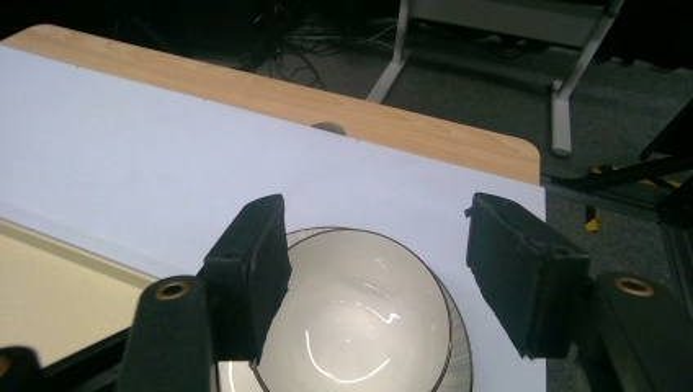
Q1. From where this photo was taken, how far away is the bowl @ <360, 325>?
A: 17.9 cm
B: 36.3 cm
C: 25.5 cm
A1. C: 25.5 cm

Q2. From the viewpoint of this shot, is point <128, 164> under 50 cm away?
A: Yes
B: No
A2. A: Yes

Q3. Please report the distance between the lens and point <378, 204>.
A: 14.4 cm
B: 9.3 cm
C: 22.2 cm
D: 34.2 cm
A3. D: 34.2 cm

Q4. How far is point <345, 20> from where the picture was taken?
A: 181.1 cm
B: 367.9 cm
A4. A: 181.1 cm

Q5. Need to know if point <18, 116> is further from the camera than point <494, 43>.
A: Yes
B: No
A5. B: No

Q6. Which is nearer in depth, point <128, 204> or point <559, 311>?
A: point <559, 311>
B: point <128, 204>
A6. A: point <559, 311>

